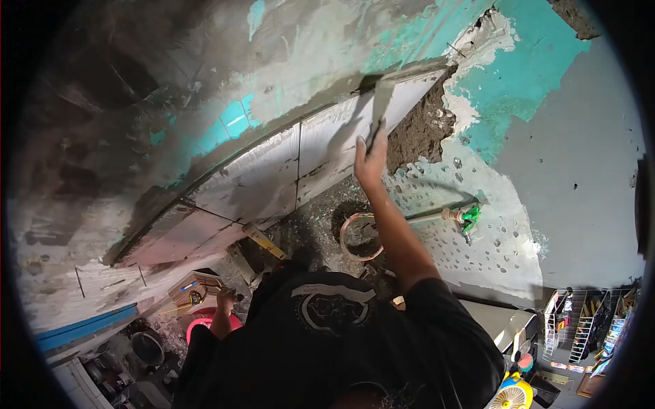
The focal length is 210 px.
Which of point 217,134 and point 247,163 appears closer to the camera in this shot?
point 217,134

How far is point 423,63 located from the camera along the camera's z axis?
0.40m

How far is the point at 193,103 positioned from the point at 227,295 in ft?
1.89

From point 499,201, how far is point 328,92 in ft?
2.20

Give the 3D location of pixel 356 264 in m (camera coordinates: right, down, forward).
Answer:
(0.184, 0.389, 1.375)

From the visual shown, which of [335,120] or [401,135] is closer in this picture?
[335,120]

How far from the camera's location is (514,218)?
20.68 inches

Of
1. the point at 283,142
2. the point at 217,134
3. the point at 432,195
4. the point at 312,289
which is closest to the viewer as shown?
the point at 217,134

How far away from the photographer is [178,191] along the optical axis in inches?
11.02

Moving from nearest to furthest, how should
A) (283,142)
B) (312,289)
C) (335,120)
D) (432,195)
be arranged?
(312,289) < (283,142) < (335,120) < (432,195)

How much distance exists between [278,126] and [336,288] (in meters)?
0.29

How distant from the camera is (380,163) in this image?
43.1 cm

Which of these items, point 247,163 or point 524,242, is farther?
point 524,242

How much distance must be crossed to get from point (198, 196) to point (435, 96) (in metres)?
0.74

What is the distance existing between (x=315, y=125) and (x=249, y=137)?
0.475 ft

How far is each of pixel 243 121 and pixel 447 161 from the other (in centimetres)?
73.2

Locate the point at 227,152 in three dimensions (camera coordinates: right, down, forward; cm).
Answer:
(-16.5, -8.9, 30.6)

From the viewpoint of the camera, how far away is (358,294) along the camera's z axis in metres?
0.33

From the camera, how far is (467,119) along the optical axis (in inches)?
20.46

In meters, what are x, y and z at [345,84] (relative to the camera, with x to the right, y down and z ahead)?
(0.030, -0.221, 0.333)

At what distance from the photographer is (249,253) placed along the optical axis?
1.20 metres

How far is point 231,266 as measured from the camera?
51.28 inches

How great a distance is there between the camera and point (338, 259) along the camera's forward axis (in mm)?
1369
